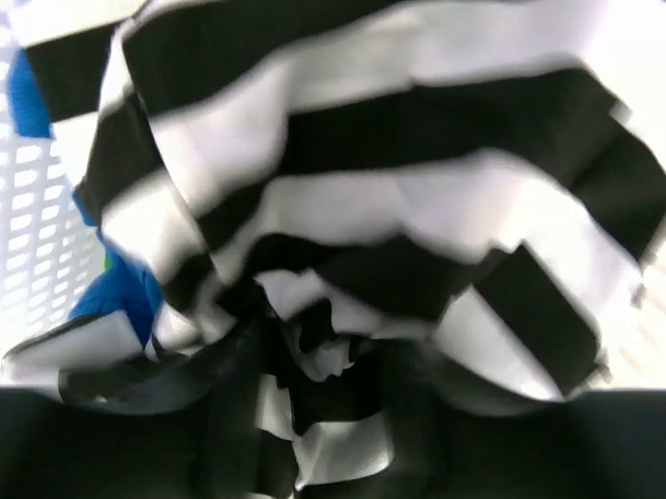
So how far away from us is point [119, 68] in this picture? About 8.8 cm.
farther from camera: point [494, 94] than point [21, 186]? no
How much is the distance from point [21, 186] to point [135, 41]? It comes to 11.9 cm.
